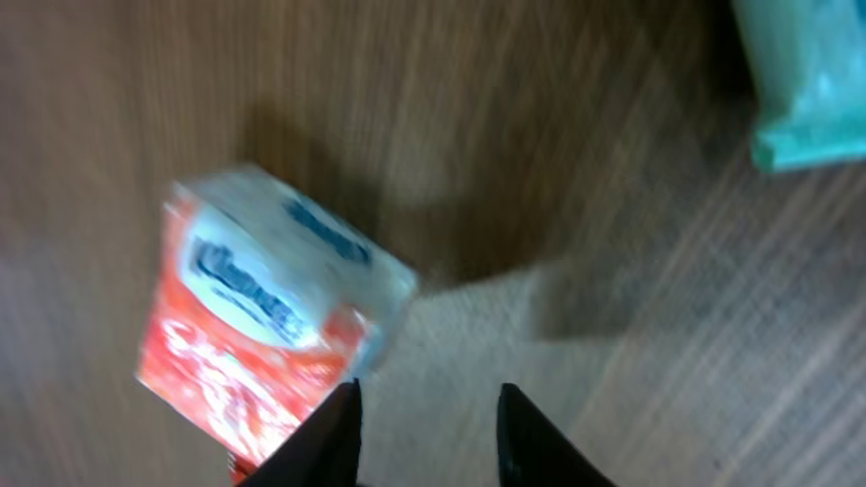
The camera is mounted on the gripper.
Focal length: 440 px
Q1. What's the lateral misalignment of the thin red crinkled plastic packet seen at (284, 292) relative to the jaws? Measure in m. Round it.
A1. Left by 0.03 metres

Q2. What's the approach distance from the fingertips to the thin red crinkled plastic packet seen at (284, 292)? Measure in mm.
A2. 7 millimetres

